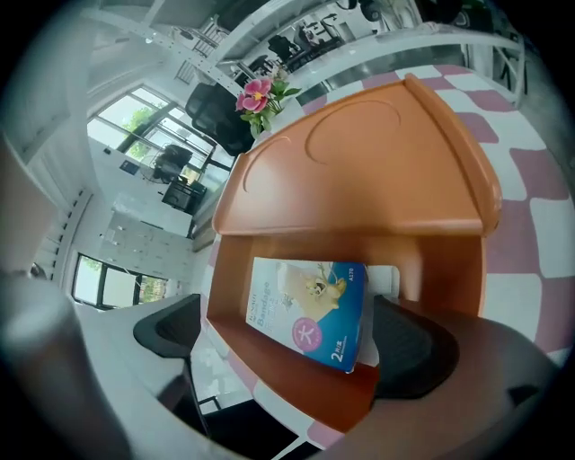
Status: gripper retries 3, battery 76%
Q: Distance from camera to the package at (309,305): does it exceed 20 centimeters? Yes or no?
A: No.
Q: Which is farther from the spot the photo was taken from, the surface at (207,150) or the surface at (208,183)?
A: The surface at (207,150).
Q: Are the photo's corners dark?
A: Yes, the corners fade to black around the wide-angle view.
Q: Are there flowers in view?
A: Yes, pink ones.
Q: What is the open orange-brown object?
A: It is a box with its lid raised.
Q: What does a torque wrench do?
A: It tightens a fastener to a chosen torque.
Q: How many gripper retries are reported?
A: 3 retries
